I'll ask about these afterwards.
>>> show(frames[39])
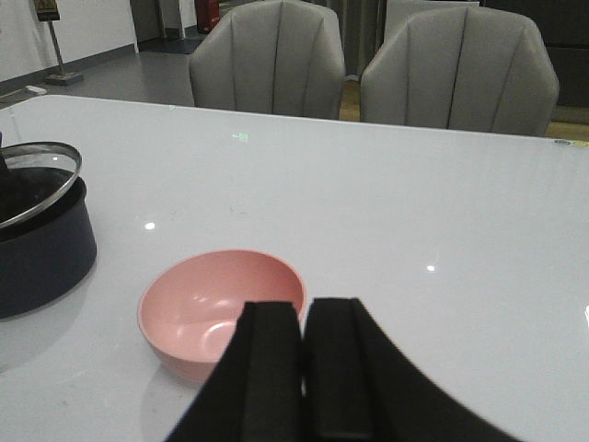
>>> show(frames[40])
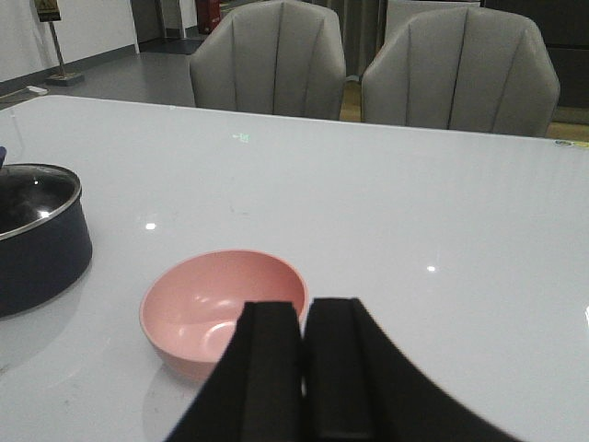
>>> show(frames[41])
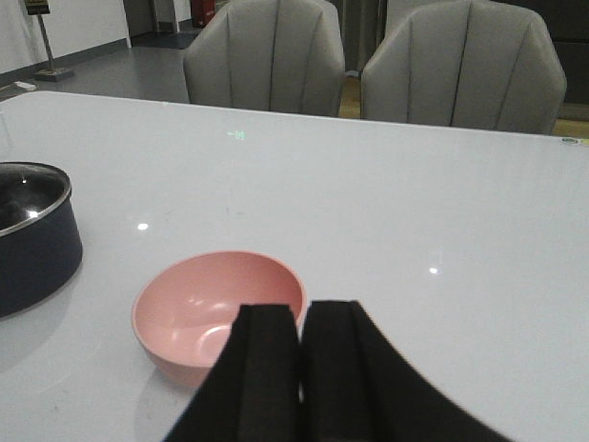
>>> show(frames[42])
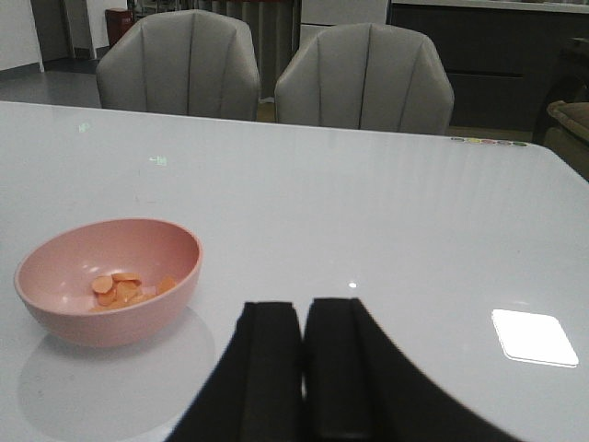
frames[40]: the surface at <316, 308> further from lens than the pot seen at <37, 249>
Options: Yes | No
No
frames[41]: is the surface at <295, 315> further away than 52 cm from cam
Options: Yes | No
No
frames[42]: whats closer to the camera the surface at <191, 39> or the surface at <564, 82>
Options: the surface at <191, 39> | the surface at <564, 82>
the surface at <191, 39>
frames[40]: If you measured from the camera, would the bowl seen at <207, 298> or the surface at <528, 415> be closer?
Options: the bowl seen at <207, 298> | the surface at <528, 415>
the surface at <528, 415>
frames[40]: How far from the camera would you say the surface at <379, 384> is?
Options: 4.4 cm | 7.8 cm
7.8 cm
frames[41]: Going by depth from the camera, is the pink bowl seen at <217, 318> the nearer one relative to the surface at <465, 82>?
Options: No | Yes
Yes
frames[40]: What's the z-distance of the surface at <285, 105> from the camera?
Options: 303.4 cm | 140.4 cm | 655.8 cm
140.4 cm
